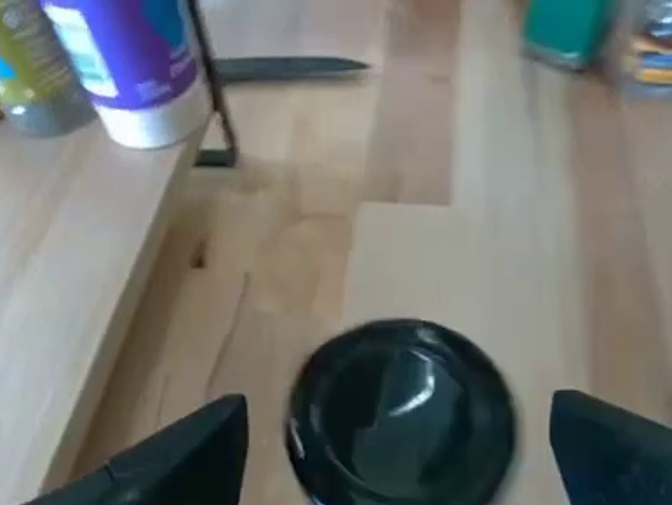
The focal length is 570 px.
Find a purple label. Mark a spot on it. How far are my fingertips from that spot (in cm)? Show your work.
Where the fingertips would meet: at (394, 417), depth ~ 11.0 cm
Purple label: at (126, 42), depth ~ 19.8 cm
Forward = object depth - fingertip depth = 19.8 - 11.0 = 8.8 cm
Right of the fingertips ~ -8.6 cm
Down from the fingertips ~ -11.7 cm
Straight-line distance = sqrt(forward**2 + right**2 + down**2) = sqrt(8.8**2 + (-8.6)**2 + (-11.7)**2) = 17.0 cm
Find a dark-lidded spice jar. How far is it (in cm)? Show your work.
Position in the image: (401, 415)
Edges: (310, 501), (511, 401)
Span in pixels = sqrt((511 - 310)**2 + (501 - 401)**2) = 225 px
Actual span ~ 4.1 cm
Depth = focal length * actual span / span in pixels = 570 * 4.1 / 225 = 10.4 cm
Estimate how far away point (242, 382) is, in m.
0.23
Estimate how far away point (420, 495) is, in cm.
9.6
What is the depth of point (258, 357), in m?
0.23
